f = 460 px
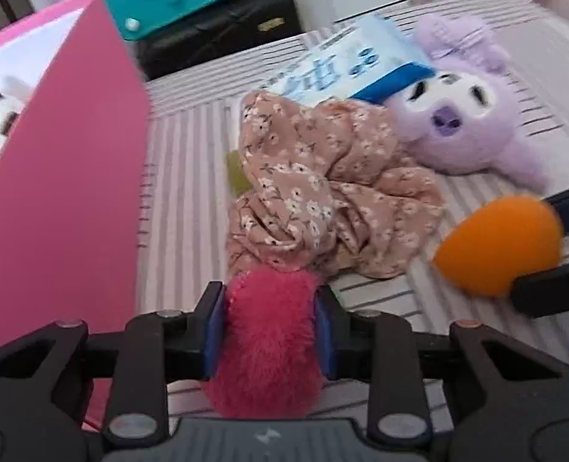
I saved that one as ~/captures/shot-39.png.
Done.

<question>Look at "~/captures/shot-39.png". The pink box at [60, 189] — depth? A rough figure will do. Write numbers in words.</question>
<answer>seventeen centimetres</answer>
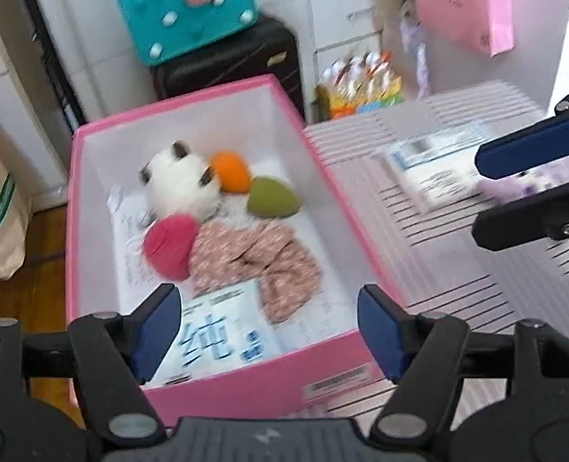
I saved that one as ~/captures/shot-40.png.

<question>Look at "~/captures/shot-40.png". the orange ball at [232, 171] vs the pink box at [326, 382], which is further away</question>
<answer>the orange ball</answer>
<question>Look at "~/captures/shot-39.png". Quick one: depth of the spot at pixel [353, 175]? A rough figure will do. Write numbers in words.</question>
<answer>nineteen centimetres</answer>
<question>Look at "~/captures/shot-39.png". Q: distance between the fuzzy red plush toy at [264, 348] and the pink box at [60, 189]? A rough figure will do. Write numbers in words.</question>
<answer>ten centimetres</answer>
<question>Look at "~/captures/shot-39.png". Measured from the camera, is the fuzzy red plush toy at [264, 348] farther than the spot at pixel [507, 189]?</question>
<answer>nope</answer>
